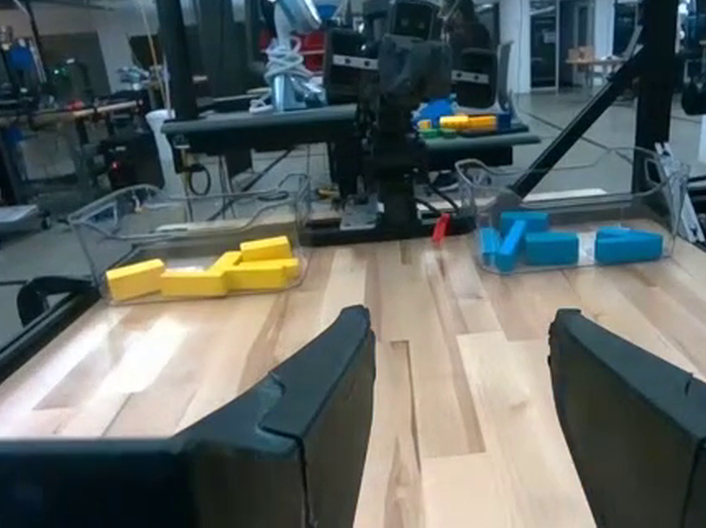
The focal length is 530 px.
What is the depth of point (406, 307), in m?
0.551
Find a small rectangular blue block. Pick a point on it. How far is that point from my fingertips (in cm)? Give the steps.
Where the fingertips would meet: at (464, 330), depth ≈ 11.0 cm
Small rectangular blue block: at (628, 248), depth ≈ 61.3 cm
Forward = object depth - fingertip depth = 61.3 - 11.0 = 50.3 cm
Right of the fingertips ≈ 23.6 cm
Down from the fingertips ≈ -0.7 cm
Straight-line distance = √(forward² + right² + down²) = √(50.3² + 23.6² + (-0.7)²) = 55.6 cm
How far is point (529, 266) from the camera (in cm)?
62.9
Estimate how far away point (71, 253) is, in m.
3.603
